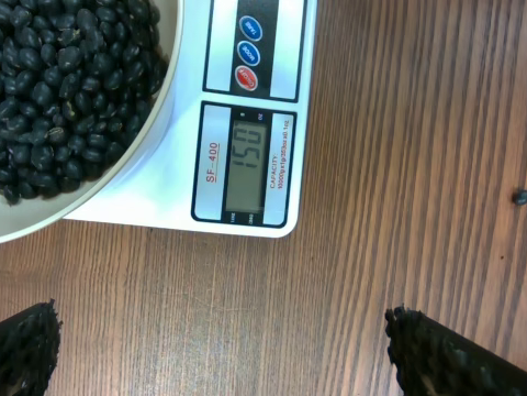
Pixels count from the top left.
<question>Sanity check: how long is the display really? Reply in plain English.</question>
<answer>I'd guess 5.1 centimetres.</answer>
<question>Measure the width of the display from the image. Reply in plain English.</question>
<answer>Somewhere near 2.0 centimetres.</answer>
<question>The scale is how far from the camera? Reply in plain English.</question>
<answer>It's 20.2 centimetres away.</answer>
<question>how far away is the display from the camera in this shot
Reply in plain English.</question>
<answer>Depth: 20.4 centimetres.</answer>
